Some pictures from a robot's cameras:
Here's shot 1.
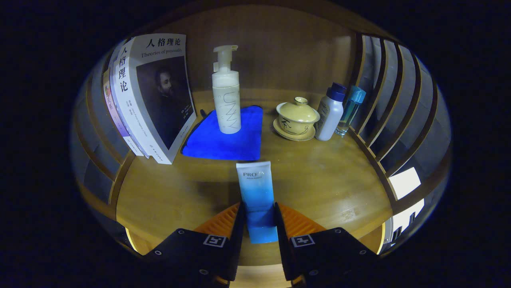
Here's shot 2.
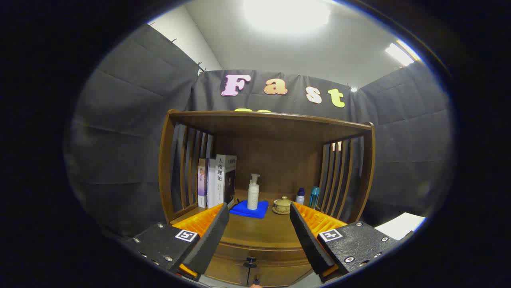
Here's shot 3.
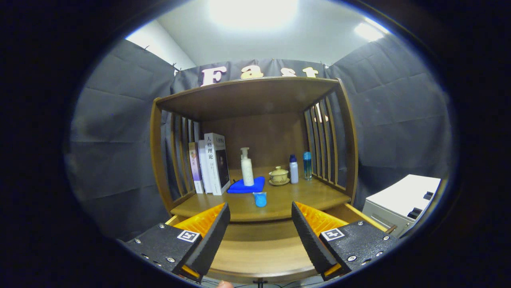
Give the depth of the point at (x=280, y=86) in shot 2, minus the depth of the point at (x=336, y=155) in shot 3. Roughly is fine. 831 millimetres.
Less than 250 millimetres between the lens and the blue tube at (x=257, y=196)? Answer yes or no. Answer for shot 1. Yes.
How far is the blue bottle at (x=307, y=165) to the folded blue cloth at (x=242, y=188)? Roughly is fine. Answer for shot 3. Approx. 290 millimetres.
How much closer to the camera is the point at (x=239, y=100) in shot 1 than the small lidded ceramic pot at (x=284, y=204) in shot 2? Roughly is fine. 270 millimetres.
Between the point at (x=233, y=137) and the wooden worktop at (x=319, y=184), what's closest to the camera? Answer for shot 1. The wooden worktop at (x=319, y=184).
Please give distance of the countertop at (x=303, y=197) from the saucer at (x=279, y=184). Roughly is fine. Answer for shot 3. Approx. 157 millimetres.
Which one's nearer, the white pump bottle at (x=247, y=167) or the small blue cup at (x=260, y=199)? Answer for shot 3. The small blue cup.
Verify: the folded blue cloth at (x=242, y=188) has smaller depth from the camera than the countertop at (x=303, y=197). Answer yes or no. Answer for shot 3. No.
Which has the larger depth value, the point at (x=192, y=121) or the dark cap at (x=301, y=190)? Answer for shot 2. The dark cap at (x=301, y=190).
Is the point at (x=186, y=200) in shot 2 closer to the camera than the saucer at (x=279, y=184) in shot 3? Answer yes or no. Yes.
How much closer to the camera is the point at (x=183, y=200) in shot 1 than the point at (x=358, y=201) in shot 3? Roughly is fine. 719 millimetres.
